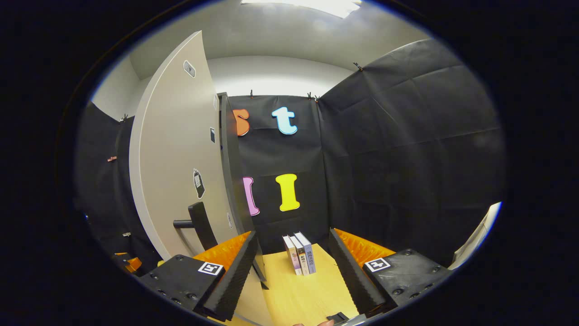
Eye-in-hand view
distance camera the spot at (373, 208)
678mm
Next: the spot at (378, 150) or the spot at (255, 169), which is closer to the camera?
The spot at (378, 150)
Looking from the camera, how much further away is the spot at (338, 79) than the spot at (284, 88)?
275mm
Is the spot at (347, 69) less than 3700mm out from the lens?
Yes
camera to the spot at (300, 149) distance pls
1039mm
